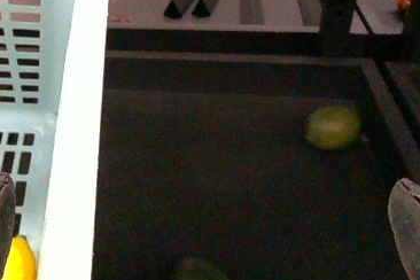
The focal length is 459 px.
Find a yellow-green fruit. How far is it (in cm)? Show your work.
Location: (334, 127)
Endpoints: (305, 127), (360, 127)
Size in the image = 360 − 305 = 55 px
Real size ≈ 8.4 cm
Depth = focal length × real size / size in the image = 459 × 8.4 / 55 = 70.1 cm
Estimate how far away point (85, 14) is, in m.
0.238
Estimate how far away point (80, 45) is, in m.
0.224
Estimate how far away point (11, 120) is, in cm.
39.5
